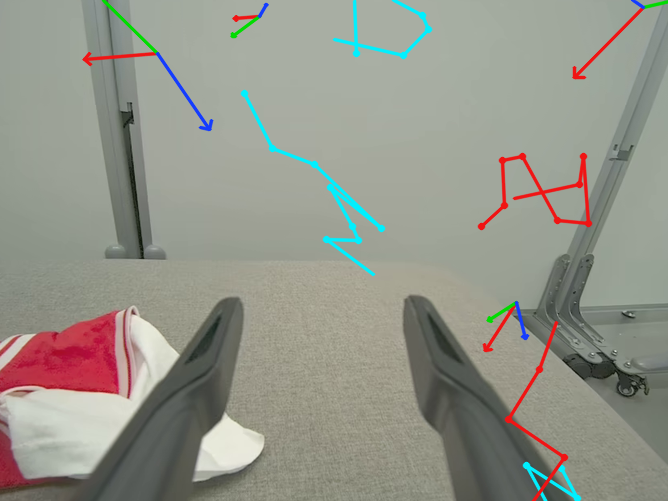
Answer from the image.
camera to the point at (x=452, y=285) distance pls 50 centimeters or so.
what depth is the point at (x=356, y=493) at 21 centimeters, roughly.
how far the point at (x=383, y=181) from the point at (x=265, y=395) The distance is about 62 centimeters.
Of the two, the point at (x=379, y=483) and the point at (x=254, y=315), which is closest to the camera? The point at (x=379, y=483) is closer to the camera.
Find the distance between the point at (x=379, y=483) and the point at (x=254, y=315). I'd say 19 centimeters.
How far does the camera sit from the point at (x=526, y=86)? 81 centimeters, roughly.
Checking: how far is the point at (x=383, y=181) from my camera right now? About 83 centimeters from the camera.
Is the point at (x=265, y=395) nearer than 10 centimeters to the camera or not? no
